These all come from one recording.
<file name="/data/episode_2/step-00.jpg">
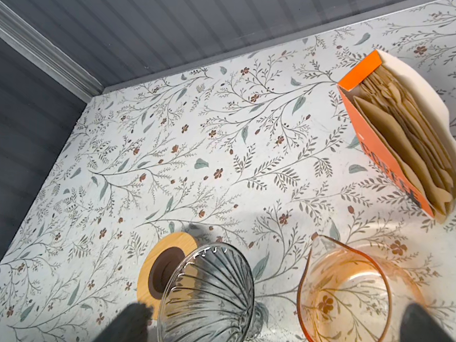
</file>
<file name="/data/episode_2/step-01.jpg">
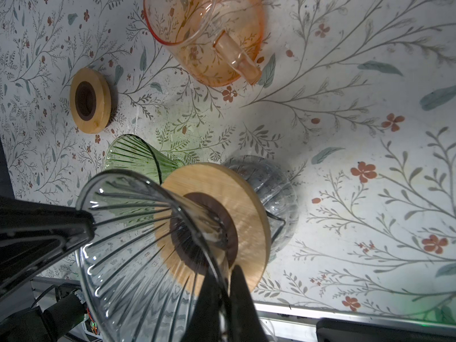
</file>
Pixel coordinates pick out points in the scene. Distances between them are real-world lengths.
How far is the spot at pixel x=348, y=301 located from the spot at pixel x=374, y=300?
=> 2.3 cm
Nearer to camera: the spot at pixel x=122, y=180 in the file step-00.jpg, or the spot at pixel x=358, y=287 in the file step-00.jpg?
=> The spot at pixel x=358, y=287 in the file step-00.jpg
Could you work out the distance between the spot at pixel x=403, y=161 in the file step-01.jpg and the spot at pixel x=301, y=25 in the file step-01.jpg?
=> 15.4 cm
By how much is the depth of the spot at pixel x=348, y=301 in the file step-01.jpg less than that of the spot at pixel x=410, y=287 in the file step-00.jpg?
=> 10.2 cm
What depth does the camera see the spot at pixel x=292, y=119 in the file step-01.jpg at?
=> 20.7 cm
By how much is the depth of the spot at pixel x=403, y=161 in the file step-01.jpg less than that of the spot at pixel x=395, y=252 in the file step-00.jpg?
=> 16.6 cm
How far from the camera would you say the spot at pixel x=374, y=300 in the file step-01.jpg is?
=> 19.5 cm
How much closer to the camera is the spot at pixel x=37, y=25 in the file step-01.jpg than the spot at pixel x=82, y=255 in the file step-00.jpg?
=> 24.1 cm
